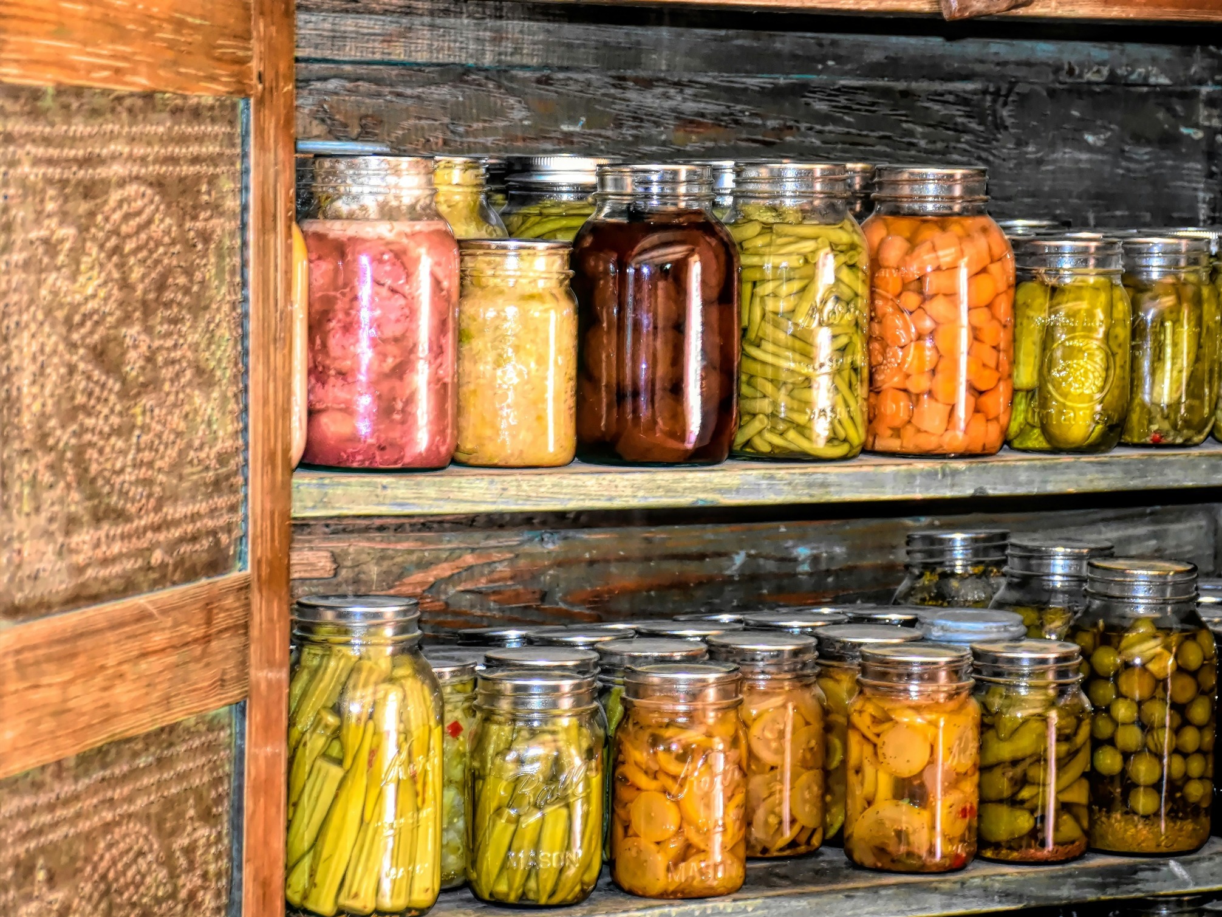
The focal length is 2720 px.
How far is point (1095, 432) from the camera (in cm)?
165.7
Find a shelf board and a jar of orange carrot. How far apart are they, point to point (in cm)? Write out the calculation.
Shelf board: at (890, 476), depth ≈ 158.9 cm
Jar of orange carrot: at (939, 316), depth ≈ 161.0 cm
Difference in the image plane ≈ 9.9 cm
Depth difference = 161.0 − 158.9 = 2.1 cm
Straight-line distance = √(difference in the image plane² + depth difference²) = √(9.9² + 2.1²) = 10.1 cm
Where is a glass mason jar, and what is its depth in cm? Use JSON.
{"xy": [361, 764], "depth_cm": 149.2}
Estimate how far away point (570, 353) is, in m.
1.545
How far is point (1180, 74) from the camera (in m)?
2.030
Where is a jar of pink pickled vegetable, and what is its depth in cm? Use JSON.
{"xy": [379, 318], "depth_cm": 149.4}
